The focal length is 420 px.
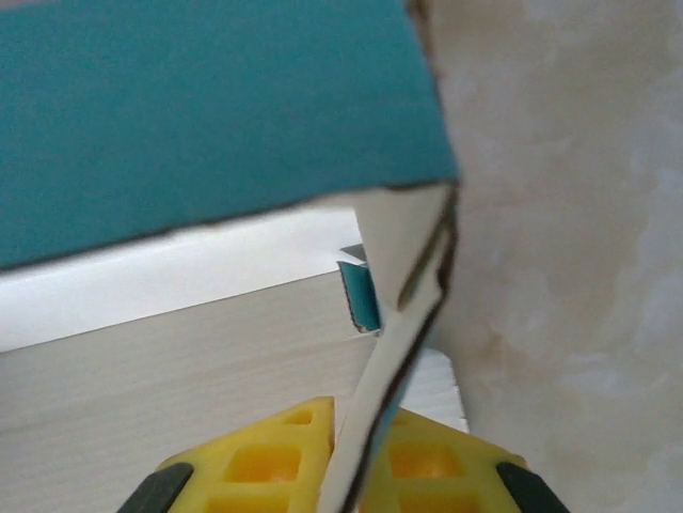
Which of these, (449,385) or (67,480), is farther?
(67,480)

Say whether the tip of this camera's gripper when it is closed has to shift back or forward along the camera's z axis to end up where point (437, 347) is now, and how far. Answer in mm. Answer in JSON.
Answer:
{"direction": "forward", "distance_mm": 60}

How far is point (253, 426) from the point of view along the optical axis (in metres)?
0.08

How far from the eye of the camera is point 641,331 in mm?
143

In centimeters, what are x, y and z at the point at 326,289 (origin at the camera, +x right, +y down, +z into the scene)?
(-0.6, 1.1, 16.3)

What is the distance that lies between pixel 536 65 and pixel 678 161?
0.06 meters

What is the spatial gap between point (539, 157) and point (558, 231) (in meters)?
0.03

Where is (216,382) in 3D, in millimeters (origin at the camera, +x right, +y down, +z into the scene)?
(-50, 48, 166)

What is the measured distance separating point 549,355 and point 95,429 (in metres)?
0.18

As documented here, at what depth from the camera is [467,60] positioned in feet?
0.54

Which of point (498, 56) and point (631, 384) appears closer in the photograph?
point (631, 384)

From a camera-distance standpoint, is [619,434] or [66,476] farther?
[66,476]

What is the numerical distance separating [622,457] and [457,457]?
4.31 inches

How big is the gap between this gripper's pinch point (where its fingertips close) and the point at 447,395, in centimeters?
7.0

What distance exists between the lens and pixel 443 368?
0.500 feet

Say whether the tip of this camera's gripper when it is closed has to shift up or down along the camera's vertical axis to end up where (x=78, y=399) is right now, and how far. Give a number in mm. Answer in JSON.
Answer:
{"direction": "down", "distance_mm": 23}

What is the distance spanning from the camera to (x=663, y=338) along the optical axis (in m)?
0.14

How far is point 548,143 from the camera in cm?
15.6

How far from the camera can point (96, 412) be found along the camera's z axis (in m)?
0.17

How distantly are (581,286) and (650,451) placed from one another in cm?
5.8

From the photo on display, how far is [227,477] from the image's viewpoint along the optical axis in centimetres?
6.2

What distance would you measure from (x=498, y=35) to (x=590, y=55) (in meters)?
0.04

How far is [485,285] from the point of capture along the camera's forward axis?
0.15 meters

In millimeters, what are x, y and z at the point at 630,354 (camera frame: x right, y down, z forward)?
(99, 32, 143)

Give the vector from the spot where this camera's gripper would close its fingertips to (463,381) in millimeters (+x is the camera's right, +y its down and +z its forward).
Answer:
(43, 8, 57)
